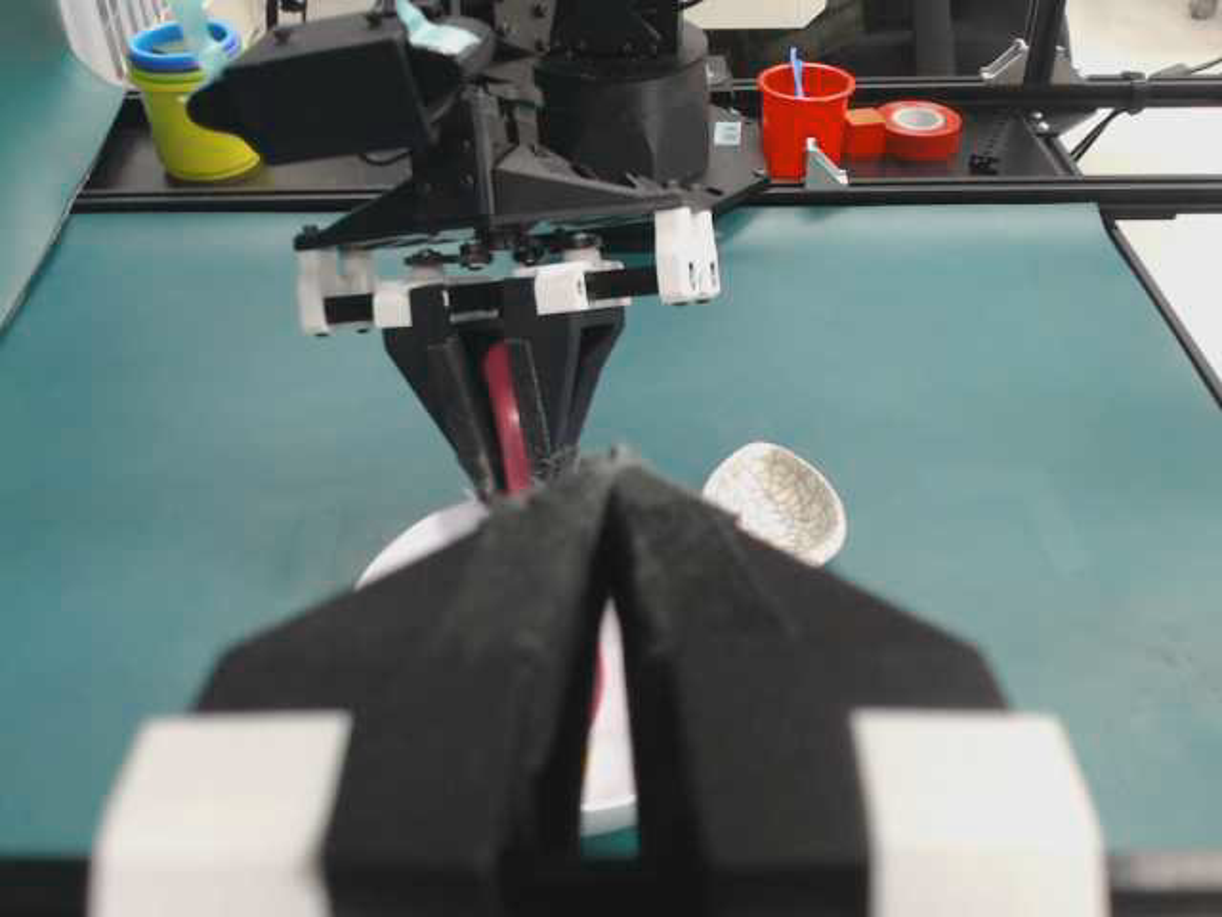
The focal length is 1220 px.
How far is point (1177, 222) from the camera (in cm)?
83.8
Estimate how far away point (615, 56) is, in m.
0.75
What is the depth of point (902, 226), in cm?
81.9
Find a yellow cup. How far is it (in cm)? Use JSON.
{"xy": [168, 140], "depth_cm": 87.0}
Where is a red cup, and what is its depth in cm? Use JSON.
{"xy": [804, 111], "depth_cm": 85.5}
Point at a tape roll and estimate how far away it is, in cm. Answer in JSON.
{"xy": [917, 127], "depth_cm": 93.6}
